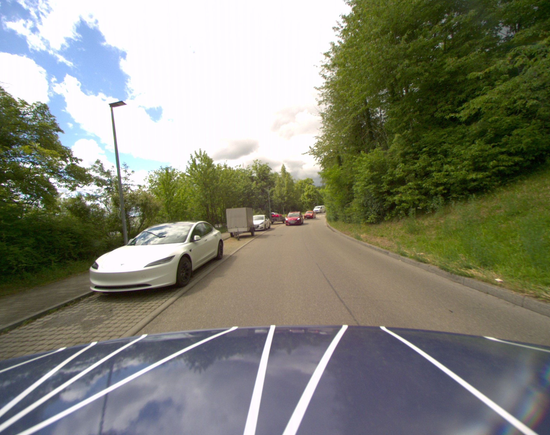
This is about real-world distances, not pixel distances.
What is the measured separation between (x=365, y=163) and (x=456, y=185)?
4100 millimetres

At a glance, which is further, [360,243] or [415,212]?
[360,243]

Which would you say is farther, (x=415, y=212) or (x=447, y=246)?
(x=415, y=212)

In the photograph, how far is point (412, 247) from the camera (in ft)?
23.8

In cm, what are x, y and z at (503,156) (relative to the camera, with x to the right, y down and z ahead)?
(835, -222, 793)

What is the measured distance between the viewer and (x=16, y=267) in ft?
17.9

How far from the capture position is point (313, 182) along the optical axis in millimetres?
71815

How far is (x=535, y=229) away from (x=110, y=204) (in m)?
15.3

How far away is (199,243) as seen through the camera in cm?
584

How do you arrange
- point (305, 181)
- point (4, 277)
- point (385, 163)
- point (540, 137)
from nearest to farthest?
point (4, 277) → point (540, 137) → point (385, 163) → point (305, 181)

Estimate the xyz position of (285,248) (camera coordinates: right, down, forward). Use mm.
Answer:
(516, 1508, 10402)

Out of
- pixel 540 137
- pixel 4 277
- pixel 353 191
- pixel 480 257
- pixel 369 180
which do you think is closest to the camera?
pixel 480 257

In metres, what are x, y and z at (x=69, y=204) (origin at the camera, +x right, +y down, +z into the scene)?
(-9.87, -0.61, 10.18)

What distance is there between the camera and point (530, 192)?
6210 mm

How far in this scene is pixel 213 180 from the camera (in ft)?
65.0

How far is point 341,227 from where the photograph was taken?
17176mm

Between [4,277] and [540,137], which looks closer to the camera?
[4,277]

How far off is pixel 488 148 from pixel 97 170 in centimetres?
1678

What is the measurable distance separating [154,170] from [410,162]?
2048 inches

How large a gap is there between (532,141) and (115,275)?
11.3 metres

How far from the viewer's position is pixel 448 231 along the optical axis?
659 cm

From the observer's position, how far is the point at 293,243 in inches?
470

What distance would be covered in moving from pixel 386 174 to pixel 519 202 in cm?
513
